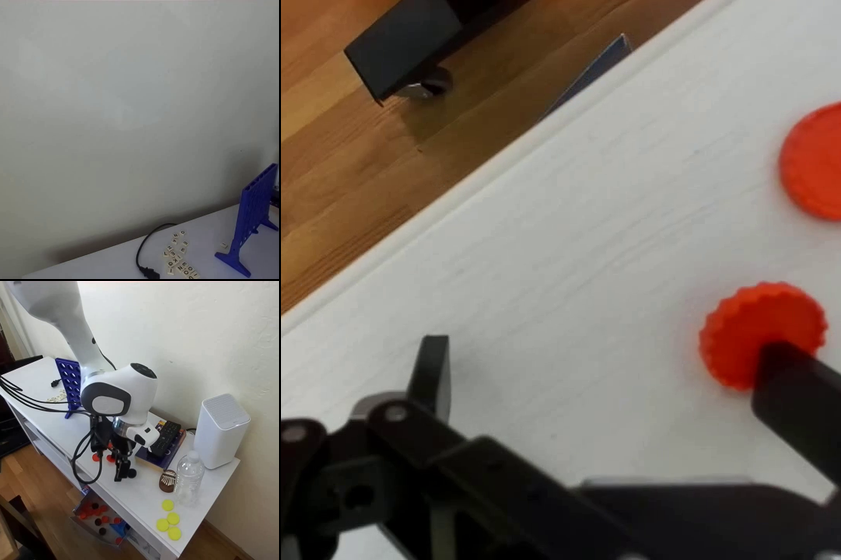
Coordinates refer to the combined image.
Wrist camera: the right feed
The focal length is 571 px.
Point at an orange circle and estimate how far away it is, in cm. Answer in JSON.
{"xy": [734, 331], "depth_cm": 15.1}
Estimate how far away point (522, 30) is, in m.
0.780
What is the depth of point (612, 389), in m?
0.161
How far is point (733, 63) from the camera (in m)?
0.156
